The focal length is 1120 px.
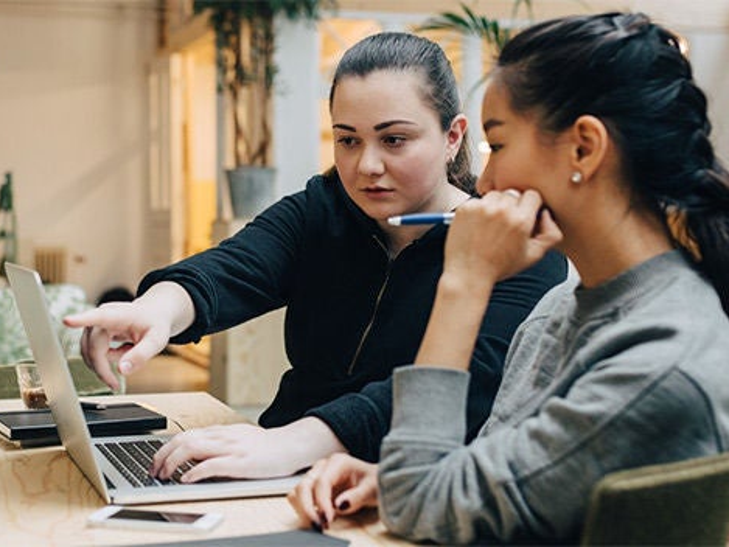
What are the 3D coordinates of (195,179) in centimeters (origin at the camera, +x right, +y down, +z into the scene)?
(-141, -79, 939)

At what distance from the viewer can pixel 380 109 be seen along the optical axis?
162cm

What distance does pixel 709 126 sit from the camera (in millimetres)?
1133

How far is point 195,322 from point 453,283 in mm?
677

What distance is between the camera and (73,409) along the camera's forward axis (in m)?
1.30

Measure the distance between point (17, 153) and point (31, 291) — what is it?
8728mm

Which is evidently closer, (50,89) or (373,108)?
(373,108)

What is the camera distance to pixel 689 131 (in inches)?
43.1

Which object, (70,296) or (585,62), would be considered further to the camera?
(70,296)

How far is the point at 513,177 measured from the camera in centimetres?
111

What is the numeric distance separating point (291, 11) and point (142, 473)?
16.7ft

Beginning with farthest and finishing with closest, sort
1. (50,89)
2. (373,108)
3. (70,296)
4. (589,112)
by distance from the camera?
(50,89) → (70,296) → (373,108) → (589,112)

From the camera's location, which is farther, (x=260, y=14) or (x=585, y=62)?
(x=260, y=14)

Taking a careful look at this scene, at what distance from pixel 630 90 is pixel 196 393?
137 cm

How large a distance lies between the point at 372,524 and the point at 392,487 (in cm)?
11

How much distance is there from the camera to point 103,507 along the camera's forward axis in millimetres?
1242

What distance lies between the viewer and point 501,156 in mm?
1122

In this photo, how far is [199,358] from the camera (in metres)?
8.58

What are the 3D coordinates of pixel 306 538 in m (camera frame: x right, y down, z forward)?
(-0.06, 0.26, 1.10)

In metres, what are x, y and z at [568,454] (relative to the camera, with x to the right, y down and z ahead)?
(0.18, 0.16, 0.96)

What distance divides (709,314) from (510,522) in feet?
0.85

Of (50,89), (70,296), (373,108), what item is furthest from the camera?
(50,89)

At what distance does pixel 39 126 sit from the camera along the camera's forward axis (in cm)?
960
